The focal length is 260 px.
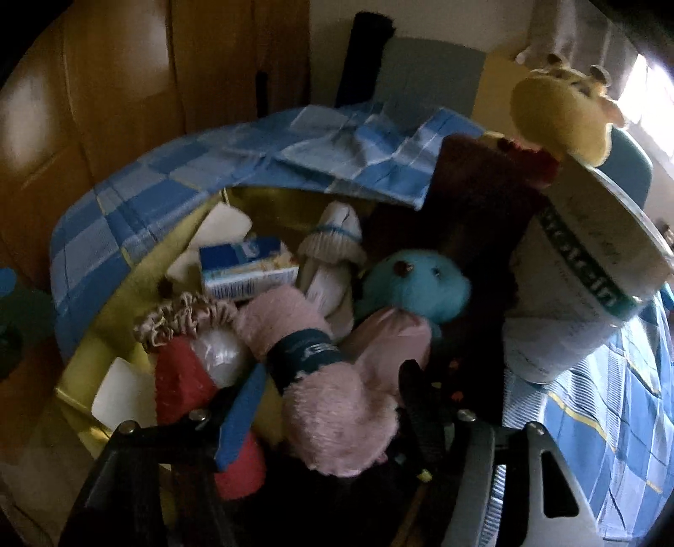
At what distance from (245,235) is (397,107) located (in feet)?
2.026

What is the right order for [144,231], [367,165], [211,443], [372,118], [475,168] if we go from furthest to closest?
[372,118]
[367,165]
[144,231]
[475,168]
[211,443]

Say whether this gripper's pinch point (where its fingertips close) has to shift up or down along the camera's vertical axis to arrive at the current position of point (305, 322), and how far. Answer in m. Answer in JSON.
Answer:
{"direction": "up", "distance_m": 0.021}

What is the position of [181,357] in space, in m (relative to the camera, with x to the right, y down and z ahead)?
(-0.074, 0.031, 0.110)

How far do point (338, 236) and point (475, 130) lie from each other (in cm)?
58.0

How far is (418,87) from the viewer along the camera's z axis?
0.640 m

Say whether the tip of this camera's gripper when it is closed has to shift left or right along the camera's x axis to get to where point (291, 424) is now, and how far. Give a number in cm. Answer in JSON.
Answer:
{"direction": "left", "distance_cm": 1.9}

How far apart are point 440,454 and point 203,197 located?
0.403 metres

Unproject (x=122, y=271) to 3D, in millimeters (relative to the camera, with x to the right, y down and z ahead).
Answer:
(-256, -28, 241)

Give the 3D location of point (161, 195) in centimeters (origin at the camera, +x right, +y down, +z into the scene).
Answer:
(-29.9, -17.5, 35.9)

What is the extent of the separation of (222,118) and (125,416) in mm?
1085

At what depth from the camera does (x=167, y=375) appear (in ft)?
0.336

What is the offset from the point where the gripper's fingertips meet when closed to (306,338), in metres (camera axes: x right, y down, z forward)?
(-0.014, -0.013, 0.007)

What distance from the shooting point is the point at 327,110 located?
0.581m

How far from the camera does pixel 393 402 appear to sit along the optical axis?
0.124 m

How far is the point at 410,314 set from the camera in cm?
15.4

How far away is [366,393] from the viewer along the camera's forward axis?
0.121 m

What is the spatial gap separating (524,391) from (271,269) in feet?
0.757

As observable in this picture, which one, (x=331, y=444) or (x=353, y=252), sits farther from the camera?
(x=353, y=252)

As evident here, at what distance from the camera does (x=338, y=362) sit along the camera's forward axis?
4.98 inches

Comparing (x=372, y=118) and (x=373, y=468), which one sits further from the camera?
(x=372, y=118)

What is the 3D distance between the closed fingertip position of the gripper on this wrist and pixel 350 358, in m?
0.025

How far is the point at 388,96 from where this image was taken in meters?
0.721

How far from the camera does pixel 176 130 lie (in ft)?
2.194

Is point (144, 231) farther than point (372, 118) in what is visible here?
No

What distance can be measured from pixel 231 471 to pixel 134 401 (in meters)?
0.100

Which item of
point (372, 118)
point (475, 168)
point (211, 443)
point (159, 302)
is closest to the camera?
point (211, 443)
